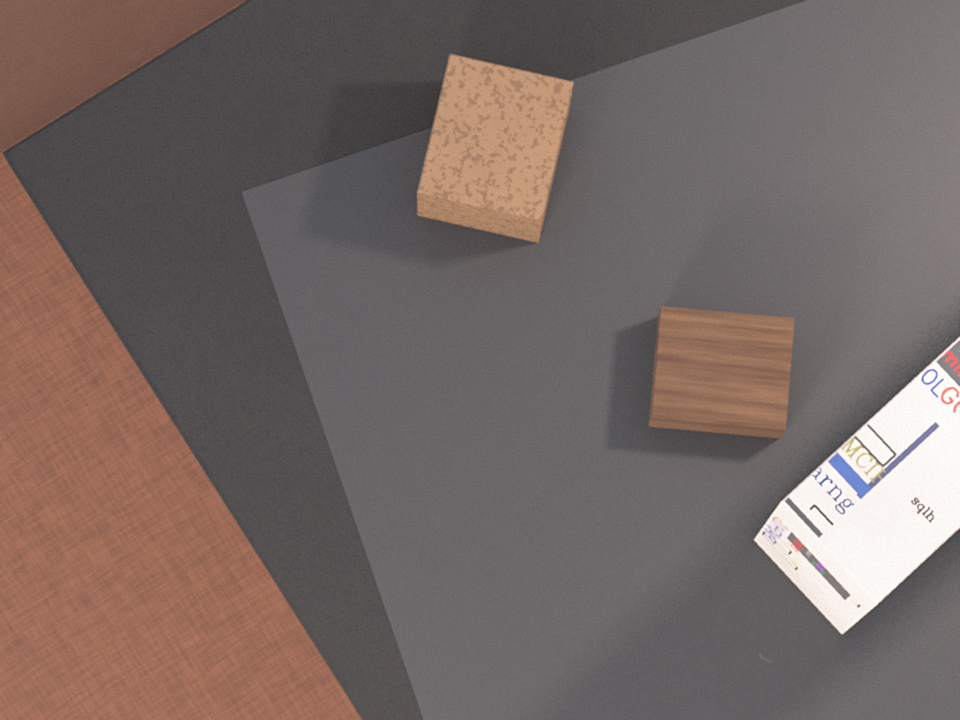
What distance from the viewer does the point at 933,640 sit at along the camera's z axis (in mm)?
1980

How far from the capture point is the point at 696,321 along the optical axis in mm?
1970

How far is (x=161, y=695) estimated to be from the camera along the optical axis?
2.90 meters

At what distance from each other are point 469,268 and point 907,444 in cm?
26.9

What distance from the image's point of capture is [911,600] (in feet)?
6.50

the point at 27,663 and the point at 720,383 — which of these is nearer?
the point at 720,383

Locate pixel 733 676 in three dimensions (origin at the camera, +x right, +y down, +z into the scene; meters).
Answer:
(0.119, 0.148, 1.977)

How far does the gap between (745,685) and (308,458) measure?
0.758ft

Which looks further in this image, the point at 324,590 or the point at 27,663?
the point at 27,663

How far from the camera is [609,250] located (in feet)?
6.58

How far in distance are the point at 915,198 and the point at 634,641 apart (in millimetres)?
250

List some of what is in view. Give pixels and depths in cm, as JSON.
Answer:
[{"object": "box", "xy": [494, 148], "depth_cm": 195.1}]

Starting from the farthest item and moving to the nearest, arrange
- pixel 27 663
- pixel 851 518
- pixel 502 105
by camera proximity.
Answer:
pixel 27 663 > pixel 502 105 > pixel 851 518

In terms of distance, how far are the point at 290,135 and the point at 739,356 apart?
0.24 m

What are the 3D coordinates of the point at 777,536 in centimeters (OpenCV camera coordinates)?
(13.5, 8.0, 191.5)

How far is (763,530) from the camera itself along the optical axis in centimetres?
193.7

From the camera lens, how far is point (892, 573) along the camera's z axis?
1.82m

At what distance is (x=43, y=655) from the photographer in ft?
9.51
